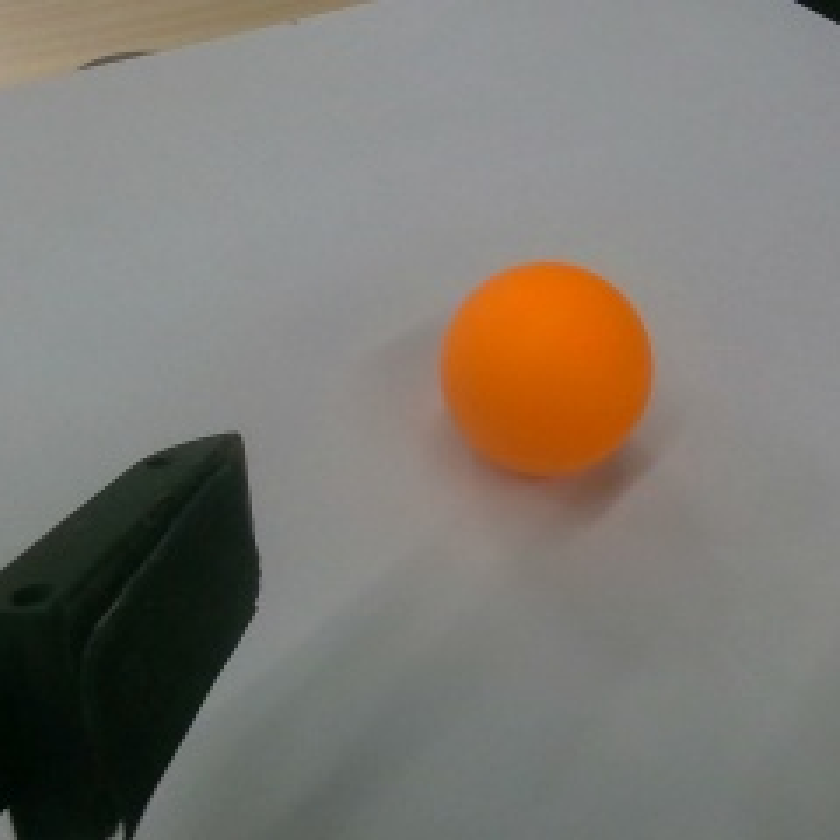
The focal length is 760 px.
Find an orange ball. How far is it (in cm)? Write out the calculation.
Pixel: (547, 355)
Opposite edges: (546, 264), (546, 474)
Apparent size = 474 - 264 = 210 px
Physical size ~ 3.8 cm
Depth = focal length * physical size / apparent size = 760 * 3.8 / 210 = 13.8 cm
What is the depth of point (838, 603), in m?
0.145
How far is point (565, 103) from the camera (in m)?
0.246
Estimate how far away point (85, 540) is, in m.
0.068
